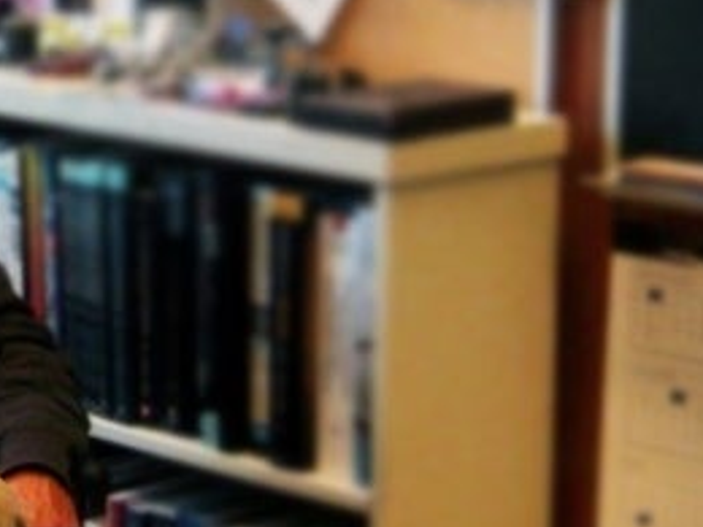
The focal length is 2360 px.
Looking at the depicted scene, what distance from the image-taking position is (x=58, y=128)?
2073 mm

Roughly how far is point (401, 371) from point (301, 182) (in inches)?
6.7

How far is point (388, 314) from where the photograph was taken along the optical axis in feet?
6.04

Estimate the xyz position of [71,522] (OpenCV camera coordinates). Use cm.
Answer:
(-24, 22, 198)

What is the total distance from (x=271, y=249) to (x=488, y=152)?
19cm

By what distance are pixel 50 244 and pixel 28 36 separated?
0.19 meters

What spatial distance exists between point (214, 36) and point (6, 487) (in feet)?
1.34

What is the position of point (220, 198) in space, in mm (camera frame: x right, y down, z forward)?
(-107, -53, 1921)

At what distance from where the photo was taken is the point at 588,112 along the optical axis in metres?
1.93

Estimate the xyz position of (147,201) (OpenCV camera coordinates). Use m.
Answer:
(-0.17, -0.05, 1.97)

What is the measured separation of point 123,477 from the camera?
2.15 metres

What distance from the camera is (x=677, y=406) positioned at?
1.97 meters

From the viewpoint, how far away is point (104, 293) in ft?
6.74

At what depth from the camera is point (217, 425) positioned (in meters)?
1.98

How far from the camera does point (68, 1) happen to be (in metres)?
2.00

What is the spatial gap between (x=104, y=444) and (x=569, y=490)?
0.42 meters

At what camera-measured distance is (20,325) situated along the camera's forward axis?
2.09 m

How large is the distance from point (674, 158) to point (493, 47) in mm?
173
